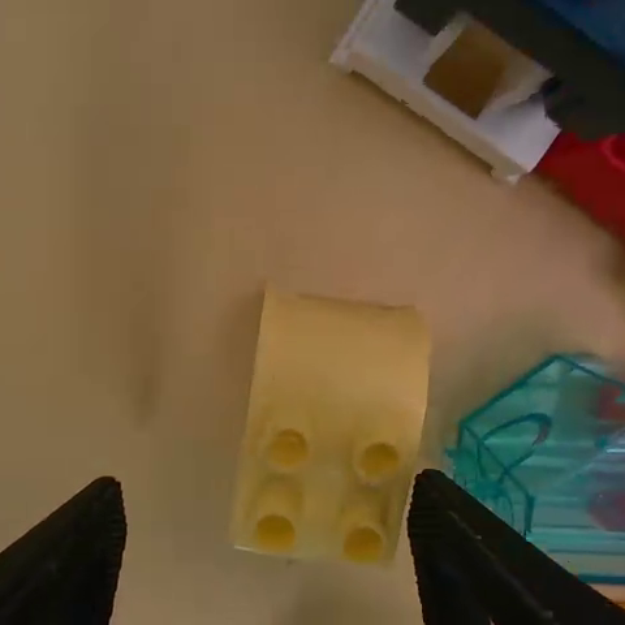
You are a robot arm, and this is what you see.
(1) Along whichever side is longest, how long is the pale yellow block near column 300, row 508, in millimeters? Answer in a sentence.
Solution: At full length, the pale yellow block near column 300, row 508 measures close to 51 mm.
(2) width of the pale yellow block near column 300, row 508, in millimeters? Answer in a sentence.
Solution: The estimated width of the pale yellow block near column 300, row 508 is 33 mm.
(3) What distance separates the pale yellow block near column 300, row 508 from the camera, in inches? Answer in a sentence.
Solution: Along the camera's viewing axis, the pale yellow block near column 300, row 508 is 3.8 in out.
